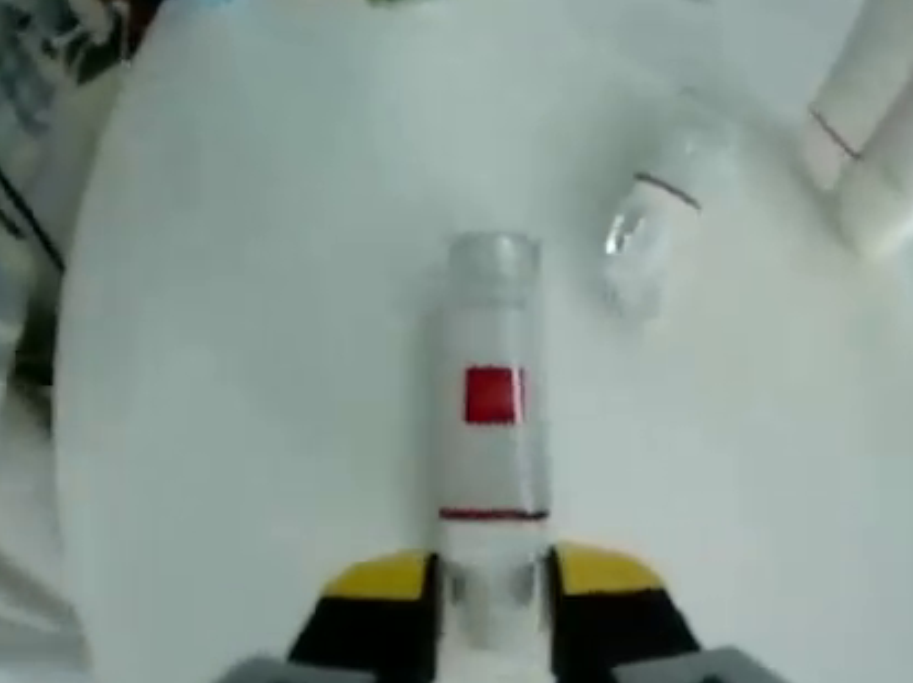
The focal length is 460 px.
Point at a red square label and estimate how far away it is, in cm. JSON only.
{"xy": [495, 384], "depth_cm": 12.1}
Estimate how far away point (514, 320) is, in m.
0.129
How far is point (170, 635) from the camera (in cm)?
10.6
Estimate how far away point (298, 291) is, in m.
0.159
